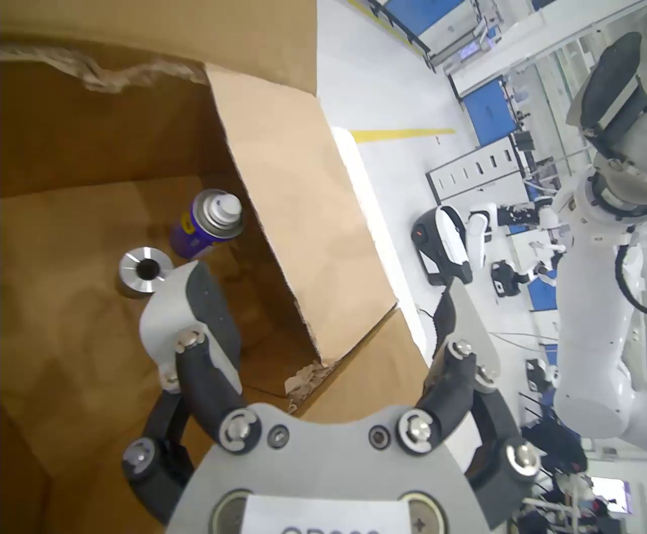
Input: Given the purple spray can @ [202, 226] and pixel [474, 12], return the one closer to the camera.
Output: purple spray can @ [202, 226]
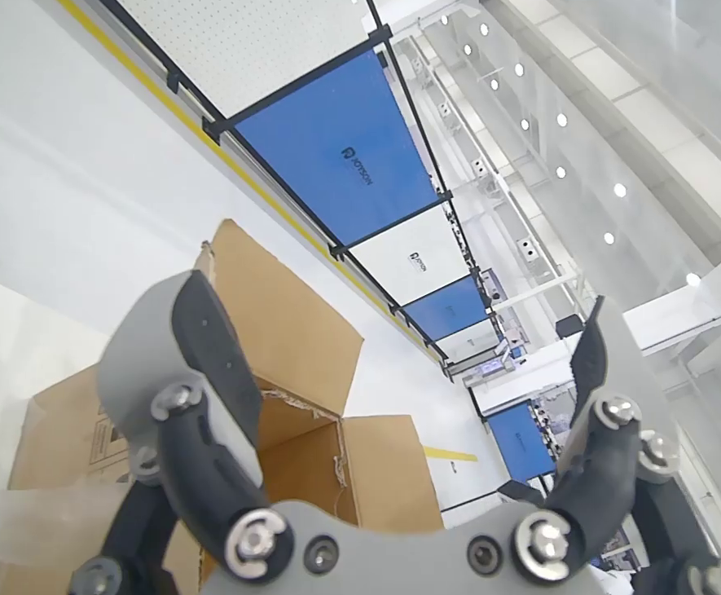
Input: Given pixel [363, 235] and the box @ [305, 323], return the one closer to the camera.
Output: box @ [305, 323]
